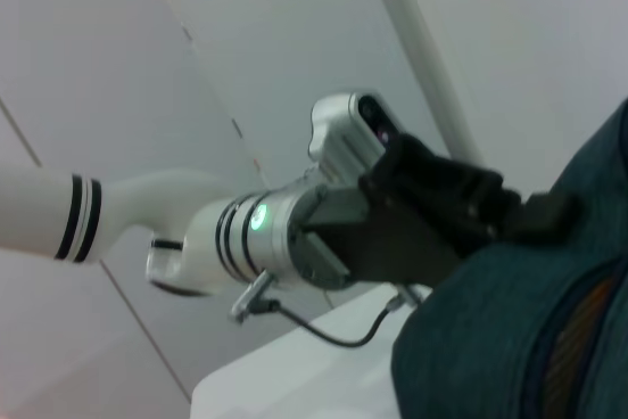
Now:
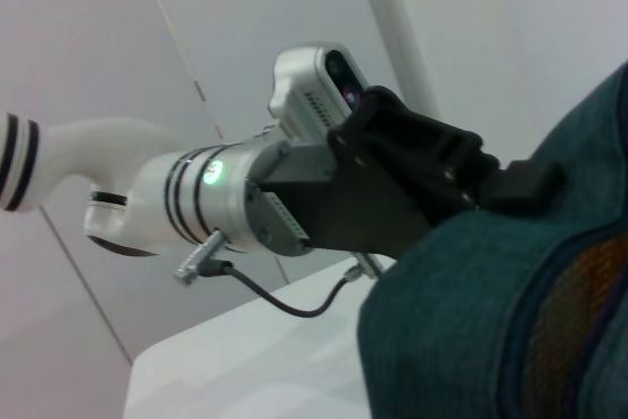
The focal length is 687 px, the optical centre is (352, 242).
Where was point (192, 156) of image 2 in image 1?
[240, 202]
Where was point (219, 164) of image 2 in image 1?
[263, 209]
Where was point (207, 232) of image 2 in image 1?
[256, 273]
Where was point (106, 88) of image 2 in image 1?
[149, 131]
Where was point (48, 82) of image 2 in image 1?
[95, 129]
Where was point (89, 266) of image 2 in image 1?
[141, 302]
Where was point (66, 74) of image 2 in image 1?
[111, 120]
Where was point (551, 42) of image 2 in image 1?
[575, 61]
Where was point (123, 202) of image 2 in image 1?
[179, 247]
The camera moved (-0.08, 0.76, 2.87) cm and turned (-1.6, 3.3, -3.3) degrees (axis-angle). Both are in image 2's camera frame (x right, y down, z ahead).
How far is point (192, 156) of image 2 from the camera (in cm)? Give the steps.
Same point in image 1: (240, 202)
Lens distortion: small
Without the rotation = (240, 202) rotated by (1.6, -3.3, 3.3) degrees = (202, 175)
Disparity in y = 175 - 156 = 19 px
Pixels from centre = 175 - 242 = -67 px
Depth = (focal length * move down - pixels from centre * move ahead) / disparity = (687 * 0.76 - (-67) * 2.87) / 19 = (522.12 - (-192.29)) / 19 = 714.41 / 19 = 37.6 cm
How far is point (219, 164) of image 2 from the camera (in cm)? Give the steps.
Same point in image 1: (263, 209)
Lens distortion: small
Without the rotation = (263, 209) rotated by (1.6, -3.3, 3.3) degrees = (225, 183)
Disparity in y = 183 - 164 = 19 px
Pixels from centre = 183 - 242 = -59 px
Depth = (focal length * move down - pixels from centre * move ahead) / disparity = (687 * 0.76 - (-59) * 2.87) / 19 = (522.12 - (-169.33)) / 19 = 691.45 / 19 = 36.4 cm
